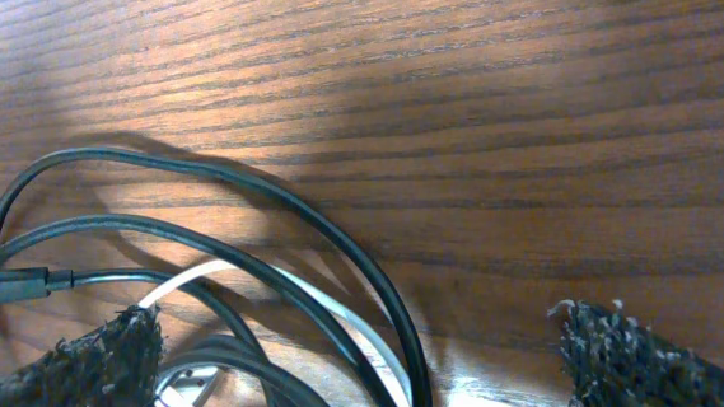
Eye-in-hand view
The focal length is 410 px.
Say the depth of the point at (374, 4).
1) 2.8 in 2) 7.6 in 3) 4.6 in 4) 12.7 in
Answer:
3) 4.6 in
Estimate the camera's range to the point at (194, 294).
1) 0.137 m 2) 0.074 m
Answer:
1) 0.137 m
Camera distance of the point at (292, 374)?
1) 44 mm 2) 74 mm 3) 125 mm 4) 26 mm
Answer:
3) 125 mm
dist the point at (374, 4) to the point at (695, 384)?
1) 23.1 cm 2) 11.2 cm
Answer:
2) 11.2 cm
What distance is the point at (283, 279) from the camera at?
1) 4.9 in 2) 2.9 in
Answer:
1) 4.9 in
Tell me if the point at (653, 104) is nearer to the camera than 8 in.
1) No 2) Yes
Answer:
2) Yes
